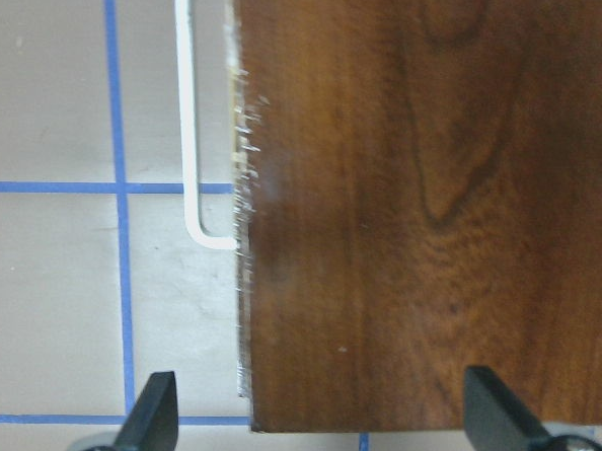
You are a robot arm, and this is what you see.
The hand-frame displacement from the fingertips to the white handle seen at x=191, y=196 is 10.1 cm to the left, 3.8 cm up and 29.7 cm forward.
